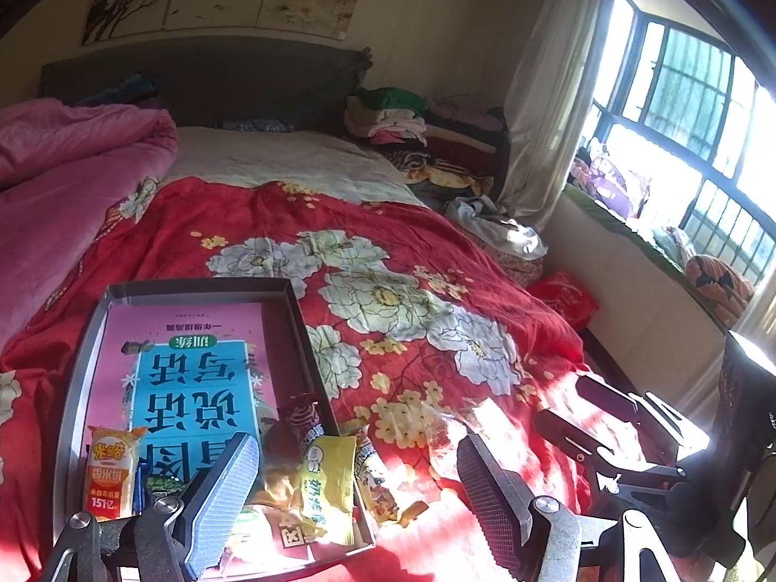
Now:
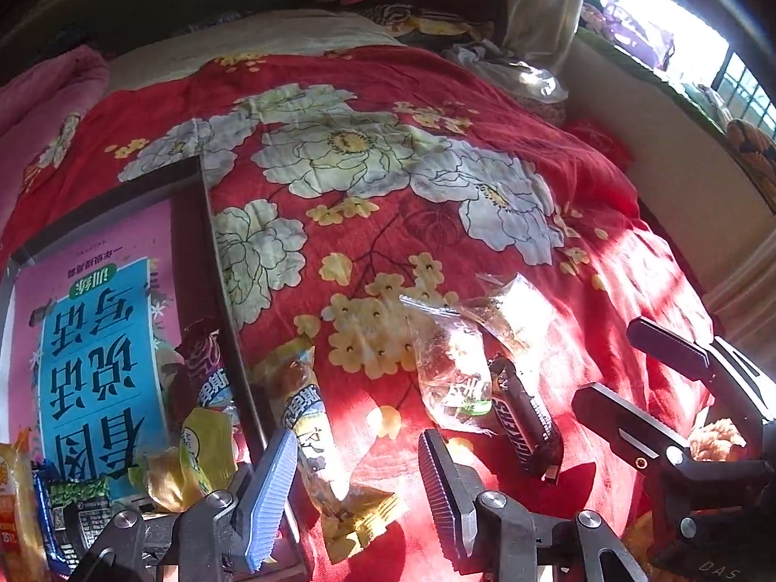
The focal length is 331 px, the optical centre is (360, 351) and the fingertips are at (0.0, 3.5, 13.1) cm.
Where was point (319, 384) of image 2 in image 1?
[372, 445]
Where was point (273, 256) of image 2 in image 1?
[339, 367]
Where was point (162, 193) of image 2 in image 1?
[253, 297]
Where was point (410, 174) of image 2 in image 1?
[426, 329]
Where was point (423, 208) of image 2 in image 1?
[433, 353]
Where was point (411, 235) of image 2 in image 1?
[425, 369]
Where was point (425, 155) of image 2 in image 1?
[436, 315]
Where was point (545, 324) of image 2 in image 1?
[503, 430]
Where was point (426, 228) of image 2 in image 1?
[434, 366]
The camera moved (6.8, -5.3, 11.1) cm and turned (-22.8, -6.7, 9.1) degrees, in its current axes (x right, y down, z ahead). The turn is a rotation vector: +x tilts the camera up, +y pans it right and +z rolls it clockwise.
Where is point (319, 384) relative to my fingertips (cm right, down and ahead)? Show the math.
Match in image 1: (372, 445)
Lens distortion: small
With the camera's turn undone = (372, 445) rotated by (22.8, 6.7, -9.1) degrees = (415, 305)
Shift in x = 415 - 319 = 96 px
Pixels from centre = 415 - 360 = 55 px
Depth = (focal length · move right - pixels from centre · move ahead) / shift = (331 · 6.8 - 55 · 11.1) / 96 = (2250.8 - 610.5) / 96 = 1640.3 / 96 = 17.1 cm
Right of the camera = (x - centre x) · depth / focal length = (319 - 360) · 17.1 / 331 = -2.1 cm
Down from the camera = (y - centre y) · depth / focal length = (384 - 351) · 17.1 / 331 = 1.7 cm
From the fingertips = (right, down, depth) - fingertips = (-2.1, 1.7, 17.1) - (0.0, 3.5, 13.1) = (-2.1, -1.8, 4.0) cm
Is that point where the fingertips would close? no
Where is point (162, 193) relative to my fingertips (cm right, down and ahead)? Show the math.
Match in image 1: (253, 297)
Lens distortion: too large to triangulate
Depth by eye ≈ 22.3 cm
Right of the camera ≈ -17.0 cm
Down from the camera ≈ -13.5 cm
From the fingertips = (right, down, depth) - fingertips = (-17.0, -13.5, 22.3) - (0.0, 3.5, 13.1) = (-17.0, -17.0, 9.2) cm
Is that point where the fingertips would close? no
